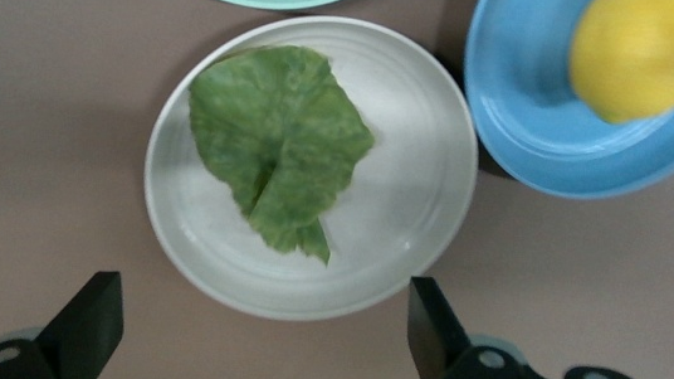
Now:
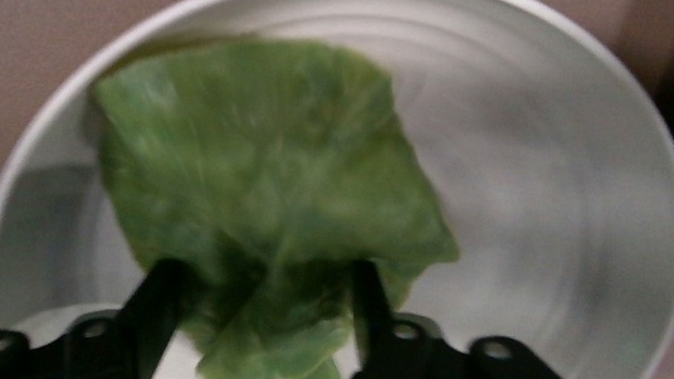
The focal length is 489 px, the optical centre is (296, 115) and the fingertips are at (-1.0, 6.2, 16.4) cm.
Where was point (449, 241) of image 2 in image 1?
[368, 133]
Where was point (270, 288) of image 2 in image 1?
[281, 166]
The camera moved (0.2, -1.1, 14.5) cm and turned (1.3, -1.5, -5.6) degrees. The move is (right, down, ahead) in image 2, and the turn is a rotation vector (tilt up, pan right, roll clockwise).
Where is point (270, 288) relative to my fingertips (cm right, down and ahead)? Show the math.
In image 1: (281, 166)
Lens distortion: small
Corrected for the turn = (281, 166) rotated by (-1.3, 1.5, 5.6) degrees = (288, 176)
Disparity in y = 176 − 288 = -112 px
Pixels from centre = 176 − 115 = 61 px
Depth = (focal length × move down − pixels from centre × move ahead) ÷ disparity = (489 × (-1.1) − 61 × 14.5) ÷ (-112) = (-537.9 − 884.5) ÷ (-112) = -1422.4 ÷ (-112) = 12.7 cm
Right of the camera = (x − centre x) × depth ÷ focal length = (270 − 296) × 12.7 ÷ 489 = -0.7 cm
Down from the camera = (y − centre y) × depth ÷ focal length = (288 − 115) × 12.7 ÷ 489 = 4.5 cm
From the fingertips = (right, down, depth) − fingertips = (-0.7, 4.5, 12.7) − (-1.0, 6.2, 16.4) = (0.3, -1.7, -3.7) cm
Between the fingers? no
